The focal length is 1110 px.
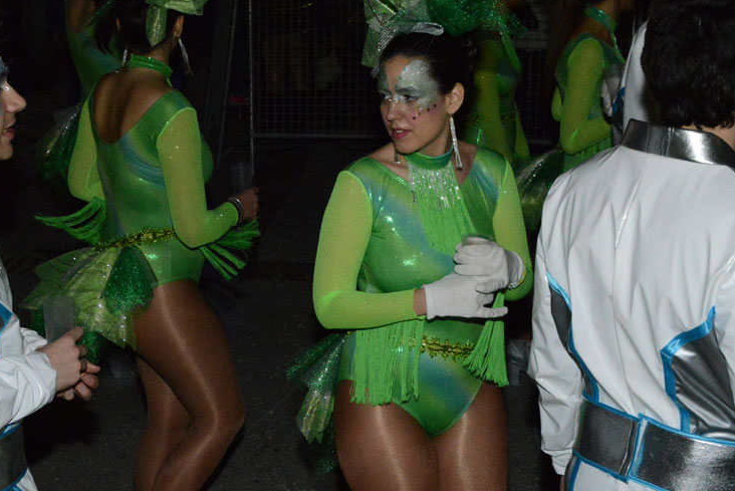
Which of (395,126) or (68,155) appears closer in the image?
(395,126)

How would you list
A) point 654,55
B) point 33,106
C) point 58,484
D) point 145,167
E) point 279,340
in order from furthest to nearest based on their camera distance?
point 33,106 > point 279,340 > point 58,484 > point 145,167 > point 654,55

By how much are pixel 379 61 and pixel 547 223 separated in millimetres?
711

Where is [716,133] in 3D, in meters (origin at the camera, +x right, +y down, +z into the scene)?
(0.70, -0.23, 2.31)

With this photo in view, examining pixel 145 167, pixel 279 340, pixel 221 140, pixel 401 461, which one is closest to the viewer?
pixel 401 461

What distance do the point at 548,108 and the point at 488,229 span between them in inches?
243

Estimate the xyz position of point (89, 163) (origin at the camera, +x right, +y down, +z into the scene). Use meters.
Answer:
(-0.98, -0.29, 3.89)

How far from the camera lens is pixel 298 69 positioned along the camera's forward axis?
9.19 metres

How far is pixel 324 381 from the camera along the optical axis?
10.4 ft

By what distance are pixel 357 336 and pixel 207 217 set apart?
82 centimetres

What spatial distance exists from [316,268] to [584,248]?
0.74m

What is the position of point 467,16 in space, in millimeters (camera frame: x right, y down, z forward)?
(264, -607, 2969)

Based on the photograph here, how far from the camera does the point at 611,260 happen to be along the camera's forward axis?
2352mm

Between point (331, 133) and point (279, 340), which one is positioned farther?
point (331, 133)

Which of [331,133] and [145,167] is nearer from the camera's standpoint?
[145,167]

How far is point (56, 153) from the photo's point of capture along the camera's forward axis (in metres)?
5.31

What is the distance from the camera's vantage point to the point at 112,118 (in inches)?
140

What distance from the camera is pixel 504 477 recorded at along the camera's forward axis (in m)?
2.99

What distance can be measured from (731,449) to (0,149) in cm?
170

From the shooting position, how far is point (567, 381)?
8.59 feet

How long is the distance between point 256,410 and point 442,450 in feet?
8.14

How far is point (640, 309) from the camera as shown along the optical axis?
2.29m

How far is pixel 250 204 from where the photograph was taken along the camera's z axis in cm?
376
